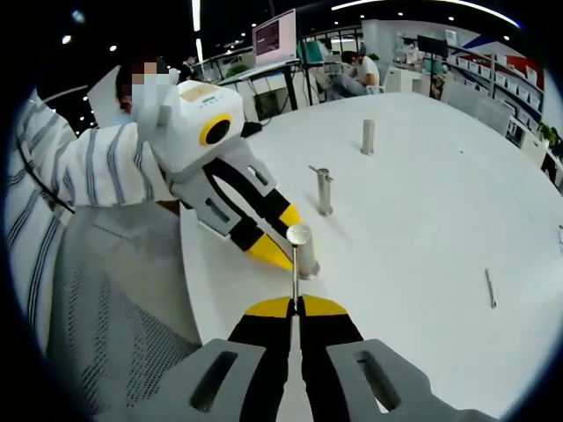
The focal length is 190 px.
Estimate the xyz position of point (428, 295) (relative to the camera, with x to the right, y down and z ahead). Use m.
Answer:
(0.138, 0.081, 0.136)

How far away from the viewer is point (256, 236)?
0.15 meters

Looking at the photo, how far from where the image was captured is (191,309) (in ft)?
0.56

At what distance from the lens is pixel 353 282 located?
6.59 inches

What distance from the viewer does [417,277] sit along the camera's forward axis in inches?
6.00

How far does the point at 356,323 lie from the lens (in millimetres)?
139

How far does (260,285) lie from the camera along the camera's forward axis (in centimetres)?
18.3

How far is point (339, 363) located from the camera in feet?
0.15

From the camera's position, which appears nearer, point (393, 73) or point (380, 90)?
point (380, 90)

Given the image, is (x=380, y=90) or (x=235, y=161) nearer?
(x=235, y=161)

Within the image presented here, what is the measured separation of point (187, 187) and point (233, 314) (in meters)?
0.13

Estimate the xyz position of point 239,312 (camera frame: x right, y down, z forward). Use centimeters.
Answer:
(-5.2, 9.9, 16.4)

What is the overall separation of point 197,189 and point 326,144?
0.961 feet

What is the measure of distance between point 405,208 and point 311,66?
1.89 metres

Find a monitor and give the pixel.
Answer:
(274, 35)

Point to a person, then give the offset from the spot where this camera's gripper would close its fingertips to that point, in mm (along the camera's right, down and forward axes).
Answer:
(354, 74), offset (770, -1763, 1567)

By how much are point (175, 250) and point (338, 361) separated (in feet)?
0.89

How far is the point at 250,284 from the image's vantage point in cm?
18.5

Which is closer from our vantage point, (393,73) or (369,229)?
(369,229)
